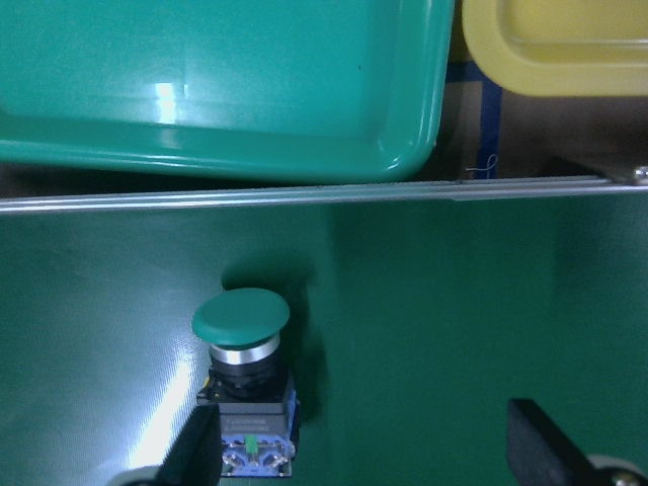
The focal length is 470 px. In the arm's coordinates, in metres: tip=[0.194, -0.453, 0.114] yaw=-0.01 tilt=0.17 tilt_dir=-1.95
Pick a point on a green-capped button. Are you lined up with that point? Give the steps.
Green-capped button: at (241, 316)
Spot straight below the gripper: (359, 346)
Error right in the picture ≈ -0.045 m
Error up in the picture ≈ 0.024 m
Picture right, in the arm's axes = (cos(yaw), sin(yaw)) = (cos(-0.01), sin(-0.01)) = (1.000, -0.010)
Picture up, in the arm's axes = (-sin(yaw), cos(yaw)) = (0.010, 1.000)
Move = error right * picture right + error up * picture up = -0.045 * (1.000, -0.010) + 0.024 * (0.010, 1.000) = (-0.045, 0.024) m
New position = tip + move = (0.194, -0.453) + (-0.045, 0.024) = (0.149, -0.429) m
Length of the move = sqrt((-0.045)^2 + 0.024^2) = 0.051 m
Lined up (within 0.02 m)? 0.051 >= 0.02, so no
